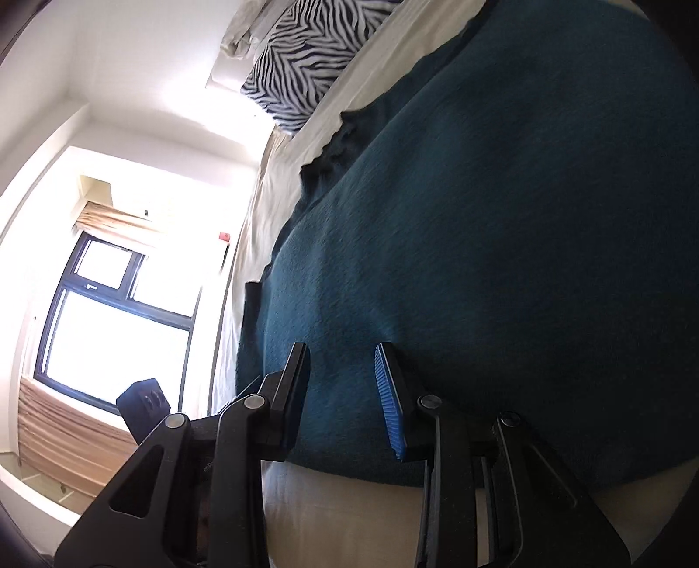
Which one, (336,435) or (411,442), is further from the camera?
(336,435)

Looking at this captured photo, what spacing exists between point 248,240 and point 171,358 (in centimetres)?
222.1

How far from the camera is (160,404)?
0.710 ft

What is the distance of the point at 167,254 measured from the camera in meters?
2.401

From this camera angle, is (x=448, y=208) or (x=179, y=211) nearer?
(x=448, y=208)

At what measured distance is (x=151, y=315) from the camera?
2.229m

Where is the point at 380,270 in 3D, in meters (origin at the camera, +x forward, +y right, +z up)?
(0.147, 0.021, 0.008)

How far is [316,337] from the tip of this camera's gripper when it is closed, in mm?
61

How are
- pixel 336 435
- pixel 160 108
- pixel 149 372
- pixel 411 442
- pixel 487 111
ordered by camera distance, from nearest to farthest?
pixel 411 442 < pixel 487 111 < pixel 336 435 < pixel 160 108 < pixel 149 372

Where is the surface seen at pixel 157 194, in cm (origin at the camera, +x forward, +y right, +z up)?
(197.2, -169.5, 83.4)

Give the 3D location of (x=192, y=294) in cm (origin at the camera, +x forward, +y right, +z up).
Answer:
(252.8, -155.2, -9.9)

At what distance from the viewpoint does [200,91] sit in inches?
58.01

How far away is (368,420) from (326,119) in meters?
0.469

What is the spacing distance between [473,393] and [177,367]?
2793 millimetres

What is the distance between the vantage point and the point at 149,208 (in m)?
2.128

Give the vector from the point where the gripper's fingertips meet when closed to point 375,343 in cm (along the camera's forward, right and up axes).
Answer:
(1.0, 1.7, 0.6)

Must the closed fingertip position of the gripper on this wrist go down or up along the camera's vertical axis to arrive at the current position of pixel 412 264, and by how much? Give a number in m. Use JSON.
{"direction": "up", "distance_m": 0.046}

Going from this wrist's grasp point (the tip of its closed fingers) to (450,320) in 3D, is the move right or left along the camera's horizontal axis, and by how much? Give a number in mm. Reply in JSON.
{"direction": "right", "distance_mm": 43}

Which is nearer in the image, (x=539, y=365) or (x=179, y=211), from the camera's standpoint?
(x=539, y=365)

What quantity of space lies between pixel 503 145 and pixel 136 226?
10.203 ft

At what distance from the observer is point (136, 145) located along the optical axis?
164.8 centimetres

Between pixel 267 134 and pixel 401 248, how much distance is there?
2.211 m

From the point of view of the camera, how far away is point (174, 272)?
8.131 ft

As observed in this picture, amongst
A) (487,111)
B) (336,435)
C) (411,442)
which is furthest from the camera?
(336,435)

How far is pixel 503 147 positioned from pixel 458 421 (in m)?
0.106

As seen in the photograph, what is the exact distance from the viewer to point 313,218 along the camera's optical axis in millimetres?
249

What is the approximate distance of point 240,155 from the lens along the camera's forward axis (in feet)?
6.819
